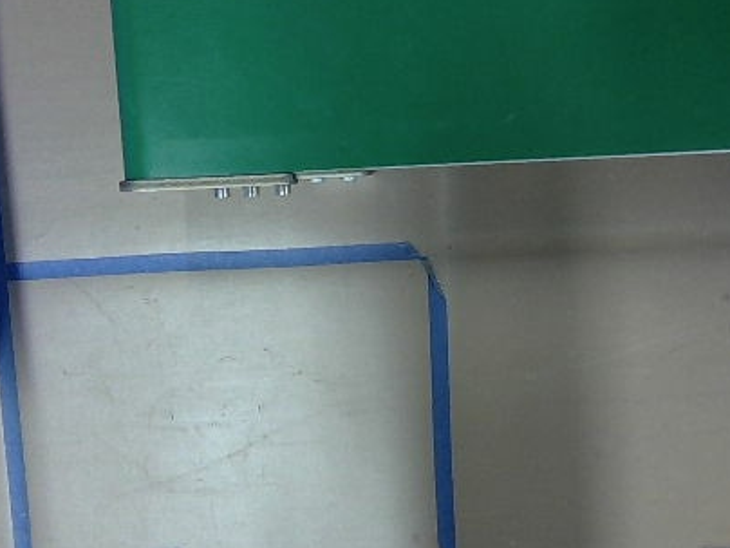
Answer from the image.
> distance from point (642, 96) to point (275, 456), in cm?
27.2 cm.
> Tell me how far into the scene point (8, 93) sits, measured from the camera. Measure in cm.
45.2 cm.
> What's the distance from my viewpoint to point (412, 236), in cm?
45.8 cm.
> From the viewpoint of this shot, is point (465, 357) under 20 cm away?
No.
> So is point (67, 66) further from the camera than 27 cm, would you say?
Yes.
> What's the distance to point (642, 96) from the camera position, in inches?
14.9 in.
